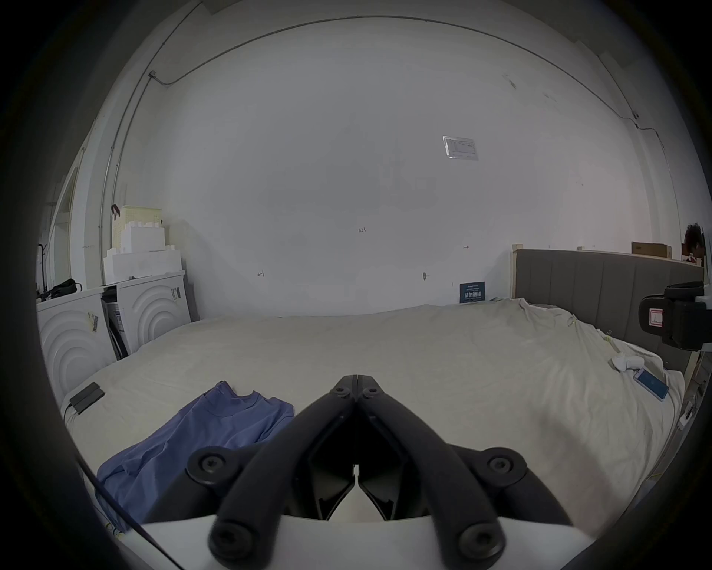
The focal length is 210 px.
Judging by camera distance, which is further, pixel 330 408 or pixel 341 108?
pixel 341 108

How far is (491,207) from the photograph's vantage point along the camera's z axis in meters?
1.07

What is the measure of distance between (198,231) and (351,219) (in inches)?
43.58

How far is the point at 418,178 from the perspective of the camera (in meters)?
1.08

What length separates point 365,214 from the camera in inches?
44.54

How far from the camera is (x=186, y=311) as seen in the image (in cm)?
112.3

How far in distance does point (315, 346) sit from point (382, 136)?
1196 millimetres

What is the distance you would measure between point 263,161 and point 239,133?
1.211 ft

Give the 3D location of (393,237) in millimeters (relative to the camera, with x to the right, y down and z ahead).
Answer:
(206, -271, 1142)

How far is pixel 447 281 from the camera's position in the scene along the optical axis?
1.16 meters

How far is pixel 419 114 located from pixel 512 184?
75.8cm

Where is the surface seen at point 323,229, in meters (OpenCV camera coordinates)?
(-0.186, -0.319, 1.156)

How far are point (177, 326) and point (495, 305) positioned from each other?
190.1 centimetres

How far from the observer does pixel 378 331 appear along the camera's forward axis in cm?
84.5

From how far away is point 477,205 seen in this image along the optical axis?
1.08 metres

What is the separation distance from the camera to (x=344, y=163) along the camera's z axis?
108.8 cm

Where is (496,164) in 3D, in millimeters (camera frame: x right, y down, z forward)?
(908, -787, 1023)

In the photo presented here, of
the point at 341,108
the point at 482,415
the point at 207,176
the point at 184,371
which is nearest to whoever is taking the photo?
the point at 482,415

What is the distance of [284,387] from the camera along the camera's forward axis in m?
0.48

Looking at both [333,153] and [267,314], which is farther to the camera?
[267,314]

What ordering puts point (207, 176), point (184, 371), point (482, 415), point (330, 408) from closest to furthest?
point (330, 408), point (482, 415), point (184, 371), point (207, 176)

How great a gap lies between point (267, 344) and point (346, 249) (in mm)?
660

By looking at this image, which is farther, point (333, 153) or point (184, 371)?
point (333, 153)
